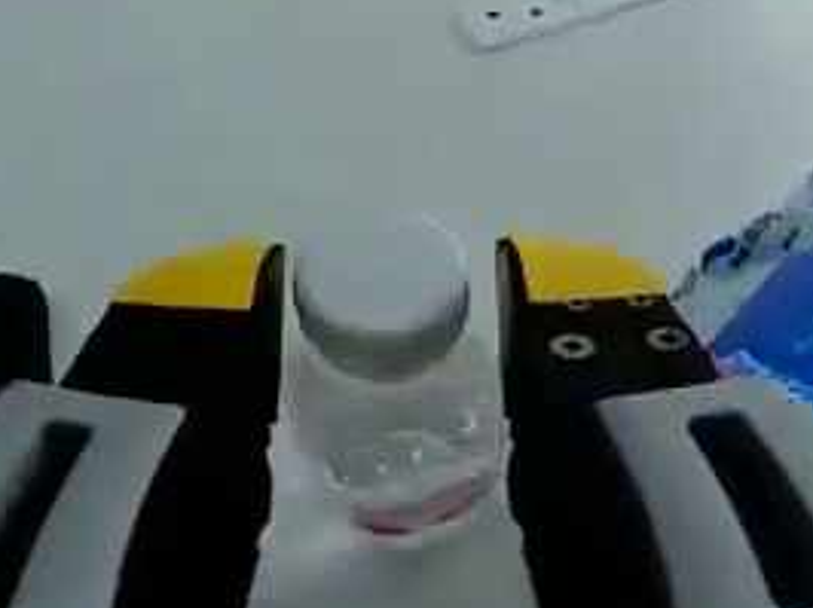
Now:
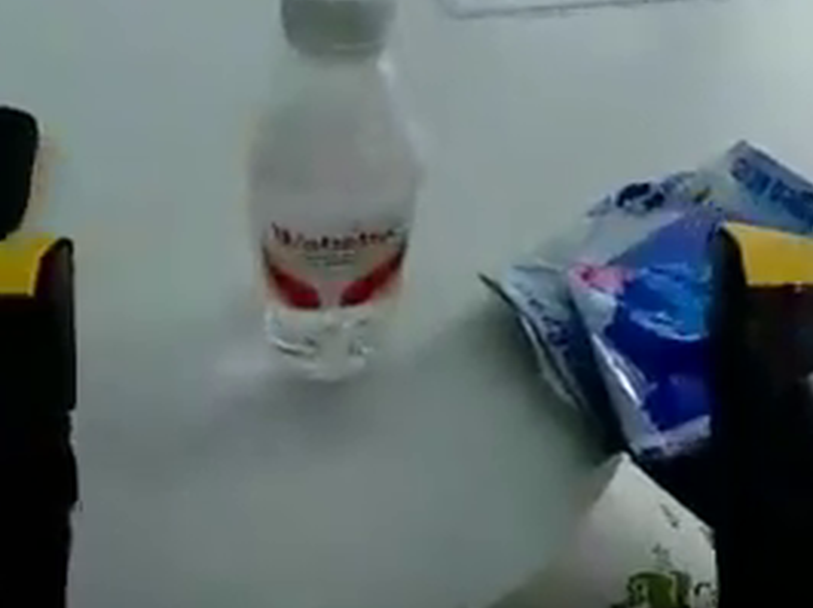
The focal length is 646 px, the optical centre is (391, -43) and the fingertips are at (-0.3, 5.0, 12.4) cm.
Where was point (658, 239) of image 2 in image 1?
[754, 308]
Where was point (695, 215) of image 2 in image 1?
[786, 263]
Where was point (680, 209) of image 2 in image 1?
[772, 259]
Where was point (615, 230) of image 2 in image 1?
[711, 300]
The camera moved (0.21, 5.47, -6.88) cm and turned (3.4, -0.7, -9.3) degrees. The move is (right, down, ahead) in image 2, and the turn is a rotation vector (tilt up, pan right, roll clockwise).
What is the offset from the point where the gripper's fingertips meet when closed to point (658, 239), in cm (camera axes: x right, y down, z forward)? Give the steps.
Match in image 1: (754, 308)
Lens distortion: too large to triangulate
Estimated depth ≈ 28.7 cm
Right of the camera ≈ 13.7 cm
Down from the camera ≈ 14.4 cm
Offset = (right, down, depth) − fingertips = (13.7, 14.4, 28.7) − (-0.3, 5.0, 12.4) = (14.0, 9.4, 16.3) cm
Is that point where the fingertips would close? no
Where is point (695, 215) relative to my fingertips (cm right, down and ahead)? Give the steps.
Match in image 1: (786, 263)
Lens distortion: too large to triangulate
Estimated depth ≈ 30.4 cm
Right of the camera ≈ 16.6 cm
Down from the camera ≈ 14.1 cm
Offset = (right, down, depth) − fingertips = (16.6, 14.1, 30.4) − (-0.3, 5.0, 12.4) = (16.9, 9.1, 18.0) cm
Is that point where the fingertips would close? no
